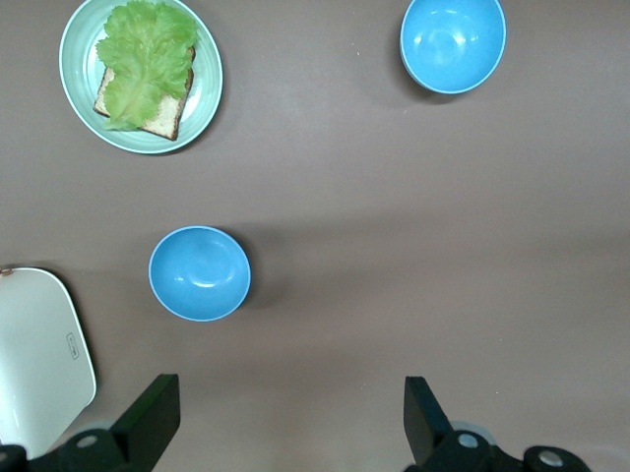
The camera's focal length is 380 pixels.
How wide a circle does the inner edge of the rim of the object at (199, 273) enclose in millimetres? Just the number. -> 119
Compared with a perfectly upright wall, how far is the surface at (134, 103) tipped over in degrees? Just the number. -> 73
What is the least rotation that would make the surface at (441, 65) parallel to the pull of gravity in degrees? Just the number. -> 83
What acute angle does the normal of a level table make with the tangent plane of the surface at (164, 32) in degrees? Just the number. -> 83
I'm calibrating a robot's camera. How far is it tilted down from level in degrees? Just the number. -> 77
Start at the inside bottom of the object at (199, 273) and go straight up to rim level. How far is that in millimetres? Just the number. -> 41
